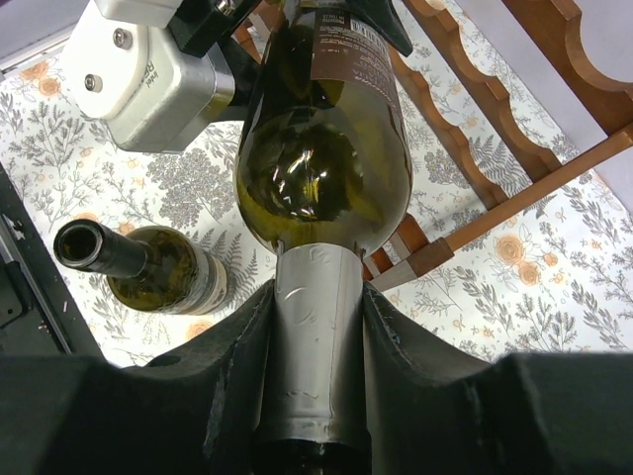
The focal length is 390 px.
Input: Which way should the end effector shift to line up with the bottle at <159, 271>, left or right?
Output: left
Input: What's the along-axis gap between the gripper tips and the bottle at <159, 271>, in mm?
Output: 93
